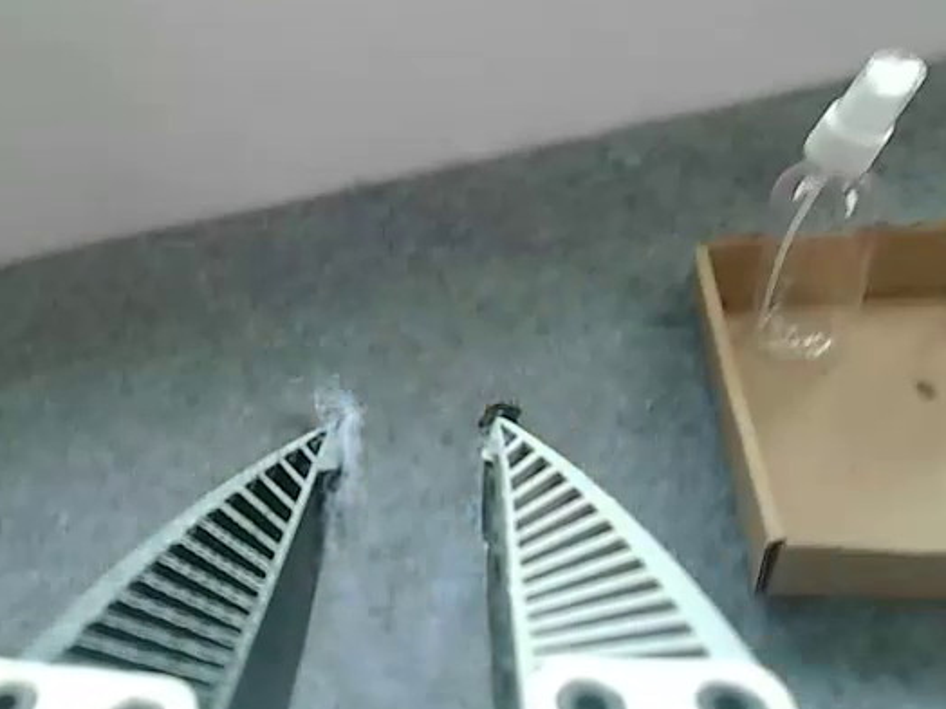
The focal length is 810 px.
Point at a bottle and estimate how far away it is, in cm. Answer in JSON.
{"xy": [815, 255], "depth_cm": 32.1}
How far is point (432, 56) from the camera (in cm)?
46.4
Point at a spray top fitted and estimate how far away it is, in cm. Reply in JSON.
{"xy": [851, 132], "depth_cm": 27.5}
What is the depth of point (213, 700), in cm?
8.0
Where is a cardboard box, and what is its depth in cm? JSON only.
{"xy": [834, 442], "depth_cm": 32.7}
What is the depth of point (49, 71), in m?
0.452
